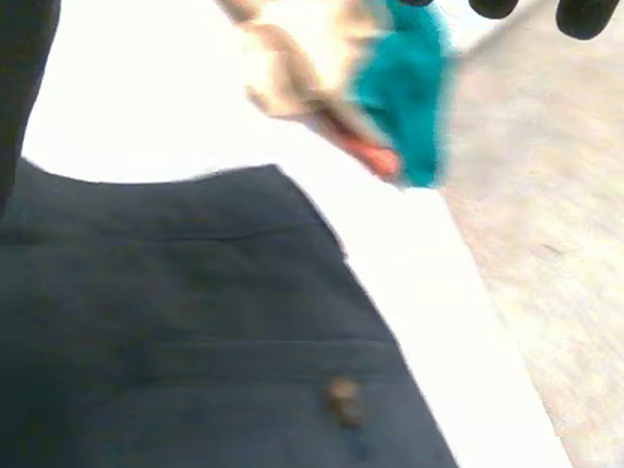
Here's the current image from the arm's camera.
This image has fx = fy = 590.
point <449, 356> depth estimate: 519 millimeters
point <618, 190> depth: 697 millimeters
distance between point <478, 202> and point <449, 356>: 352 millimeters
